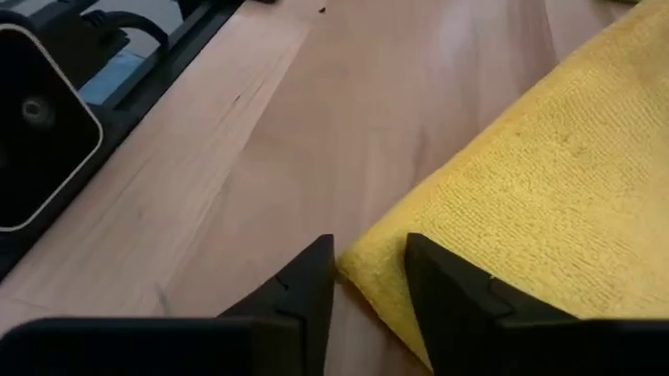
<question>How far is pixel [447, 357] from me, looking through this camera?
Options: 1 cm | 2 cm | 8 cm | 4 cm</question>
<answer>8 cm</answer>
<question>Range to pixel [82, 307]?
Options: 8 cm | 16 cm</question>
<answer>8 cm</answer>
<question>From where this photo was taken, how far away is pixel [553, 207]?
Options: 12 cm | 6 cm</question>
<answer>12 cm</answer>
